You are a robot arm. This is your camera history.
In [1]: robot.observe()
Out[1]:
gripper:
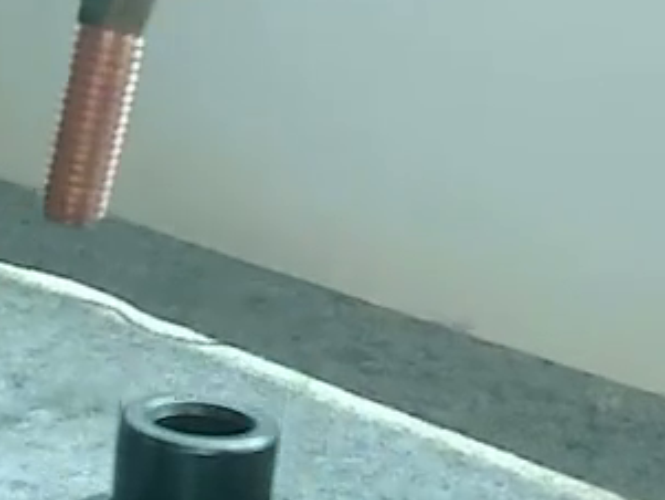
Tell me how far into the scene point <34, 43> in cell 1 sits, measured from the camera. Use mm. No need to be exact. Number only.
607
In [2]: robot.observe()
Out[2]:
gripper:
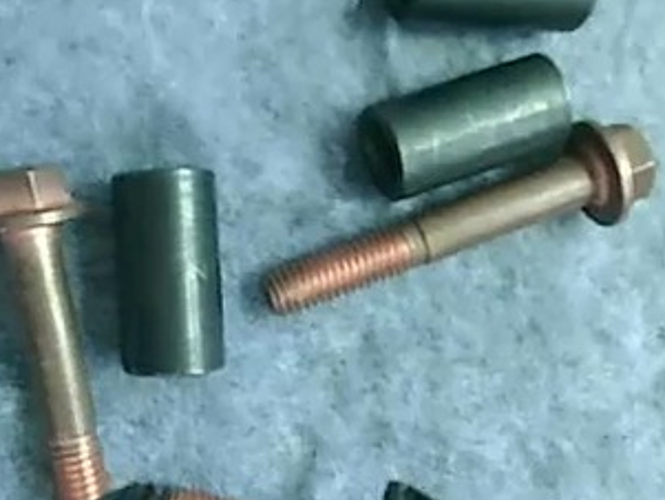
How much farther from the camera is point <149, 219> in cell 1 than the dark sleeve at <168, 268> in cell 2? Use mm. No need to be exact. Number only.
439
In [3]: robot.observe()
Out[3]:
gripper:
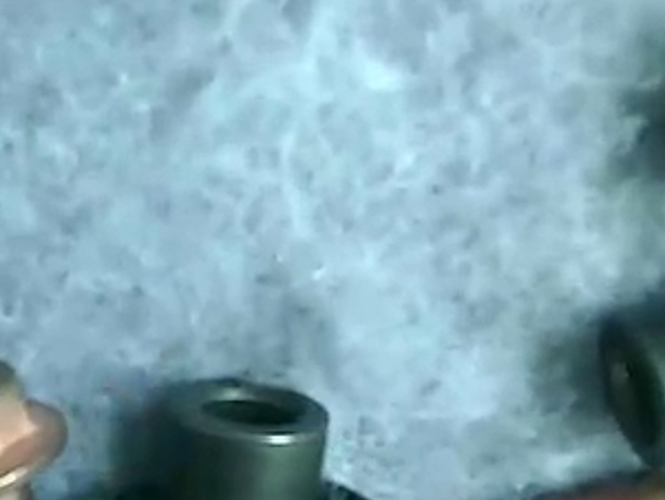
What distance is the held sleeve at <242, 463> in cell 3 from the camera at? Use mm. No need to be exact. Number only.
100
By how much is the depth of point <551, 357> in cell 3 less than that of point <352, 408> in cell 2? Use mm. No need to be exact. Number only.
68
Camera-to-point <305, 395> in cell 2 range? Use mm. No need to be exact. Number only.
186
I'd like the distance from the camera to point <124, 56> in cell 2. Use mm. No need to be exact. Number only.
175
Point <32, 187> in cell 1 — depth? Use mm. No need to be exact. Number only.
640
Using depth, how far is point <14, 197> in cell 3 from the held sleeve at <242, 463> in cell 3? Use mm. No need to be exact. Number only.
38
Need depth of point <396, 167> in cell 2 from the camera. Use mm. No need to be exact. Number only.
178
